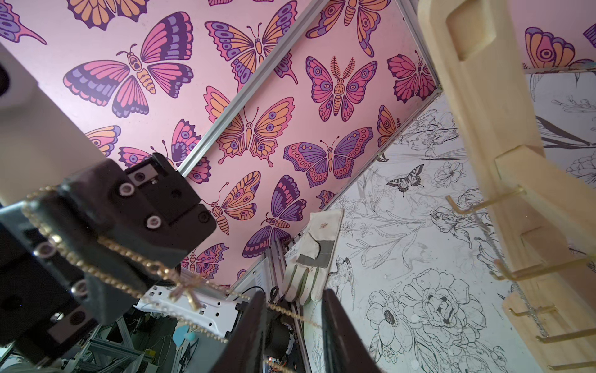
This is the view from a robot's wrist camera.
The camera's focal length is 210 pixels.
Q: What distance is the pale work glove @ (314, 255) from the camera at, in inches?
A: 22.8
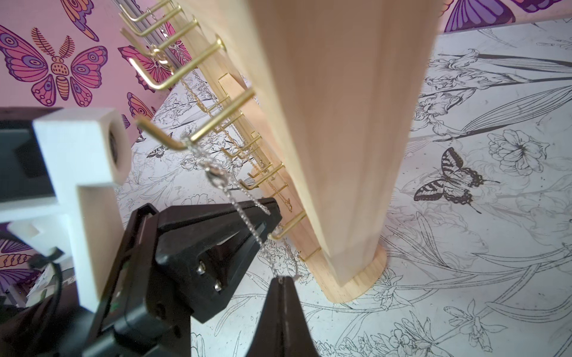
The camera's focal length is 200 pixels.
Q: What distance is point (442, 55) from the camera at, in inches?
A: 14.3
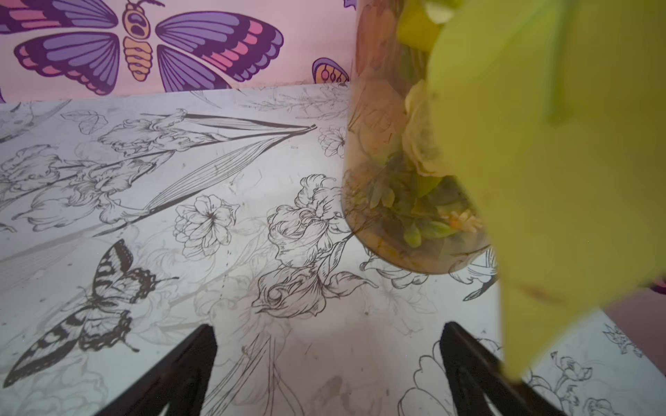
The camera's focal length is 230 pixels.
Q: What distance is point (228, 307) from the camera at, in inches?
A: 6.5
